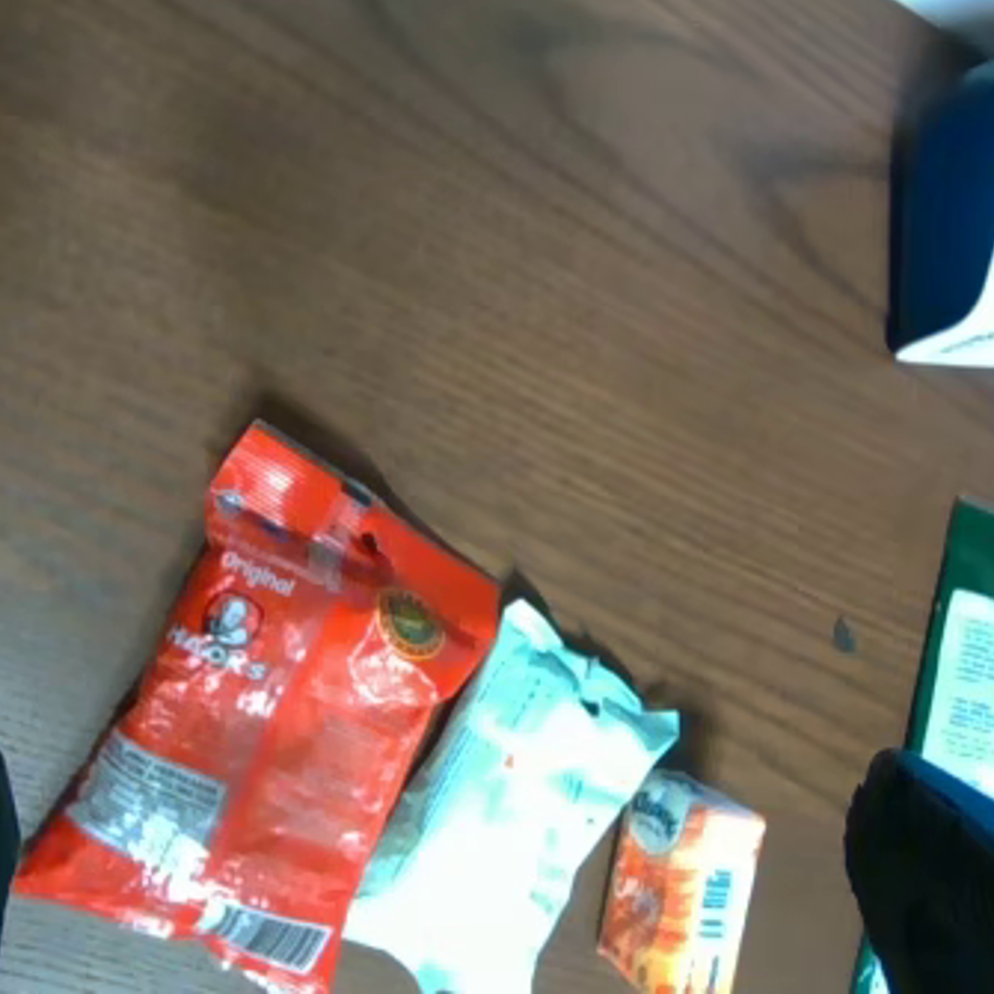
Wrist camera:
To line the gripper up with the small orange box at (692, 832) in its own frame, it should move 4 inches to the right and 7 inches down.
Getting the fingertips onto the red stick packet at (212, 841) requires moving 3 inches to the left, 6 inches down and 6 inches forward.
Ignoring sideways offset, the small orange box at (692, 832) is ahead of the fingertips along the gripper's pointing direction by 7 inches.
